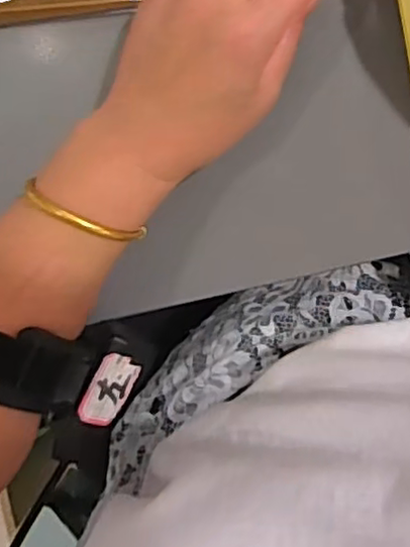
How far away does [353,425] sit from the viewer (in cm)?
29.0

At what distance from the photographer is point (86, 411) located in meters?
0.356

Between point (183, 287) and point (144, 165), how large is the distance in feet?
0.344

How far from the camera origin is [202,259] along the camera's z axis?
384mm

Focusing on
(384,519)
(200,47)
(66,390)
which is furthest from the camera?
(66,390)

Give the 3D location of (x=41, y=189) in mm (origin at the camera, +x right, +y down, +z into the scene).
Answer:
(-79, -43, 319)

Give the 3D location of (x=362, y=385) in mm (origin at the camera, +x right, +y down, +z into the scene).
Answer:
(75, 51, 309)

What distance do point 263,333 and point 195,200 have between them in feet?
0.297

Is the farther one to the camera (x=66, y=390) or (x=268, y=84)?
(x=66, y=390)

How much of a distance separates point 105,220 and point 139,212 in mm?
17

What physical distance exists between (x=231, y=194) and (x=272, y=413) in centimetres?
12.1

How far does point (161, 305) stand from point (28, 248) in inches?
4.13

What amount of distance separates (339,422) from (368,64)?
0.186m

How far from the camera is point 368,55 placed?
33.1cm

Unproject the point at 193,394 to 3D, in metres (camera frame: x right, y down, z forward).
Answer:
(-0.005, 0.069, 0.408)

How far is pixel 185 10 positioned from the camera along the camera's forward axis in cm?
28.2

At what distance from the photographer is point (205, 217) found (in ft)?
1.230

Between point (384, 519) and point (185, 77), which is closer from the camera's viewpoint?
point (384, 519)

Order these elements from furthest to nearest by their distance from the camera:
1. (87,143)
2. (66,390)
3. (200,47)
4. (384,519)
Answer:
(66,390) > (87,143) > (200,47) > (384,519)

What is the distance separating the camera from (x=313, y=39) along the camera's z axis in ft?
1.088

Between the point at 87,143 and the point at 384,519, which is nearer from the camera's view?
the point at 384,519

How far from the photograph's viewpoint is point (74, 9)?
35.8 cm

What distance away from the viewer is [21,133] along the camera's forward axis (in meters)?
0.443
